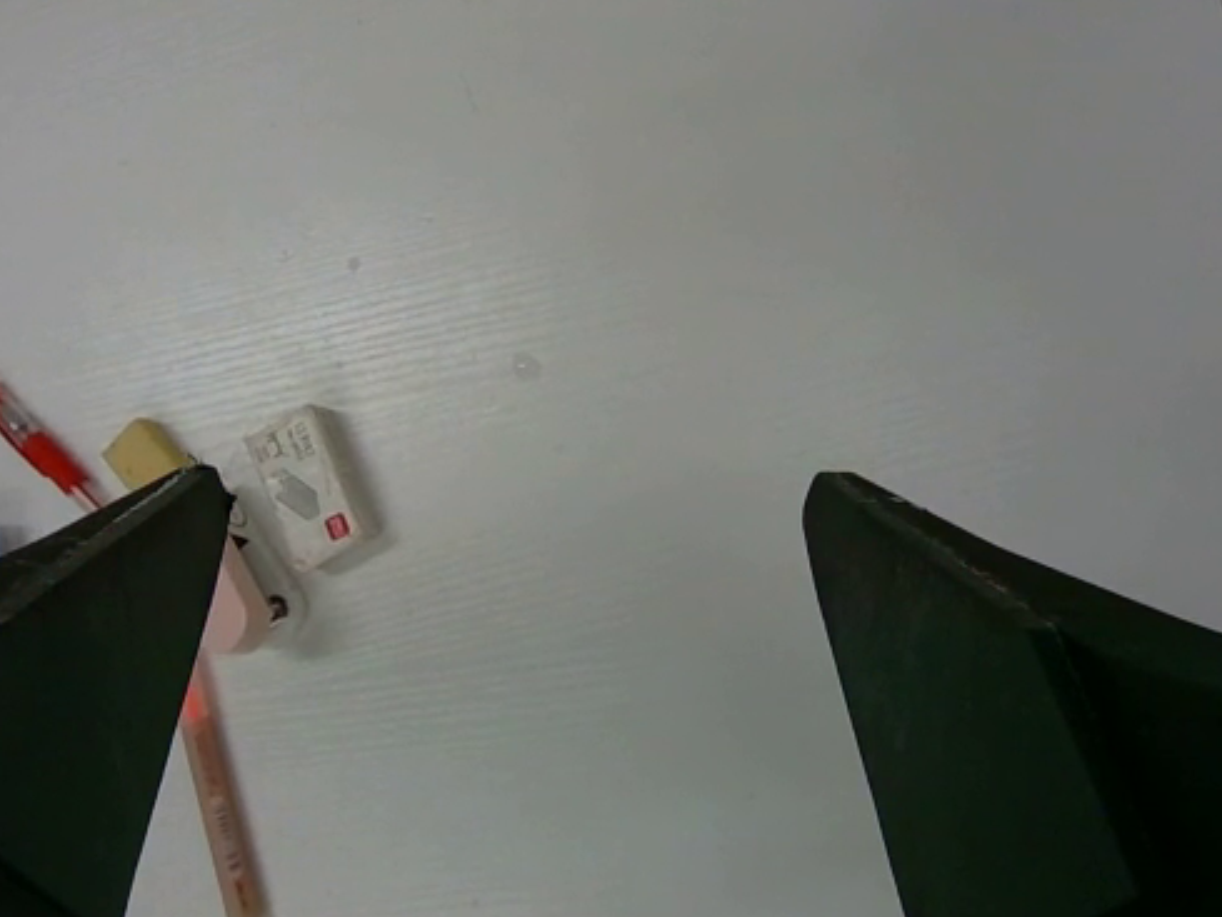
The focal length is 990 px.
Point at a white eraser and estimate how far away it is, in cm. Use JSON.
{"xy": [313, 488], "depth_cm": 36.0}
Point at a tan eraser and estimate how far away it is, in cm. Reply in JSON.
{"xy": [143, 451], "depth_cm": 38.2}
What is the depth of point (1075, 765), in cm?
7.6
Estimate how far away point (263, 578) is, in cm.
36.9
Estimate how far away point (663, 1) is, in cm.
37.1
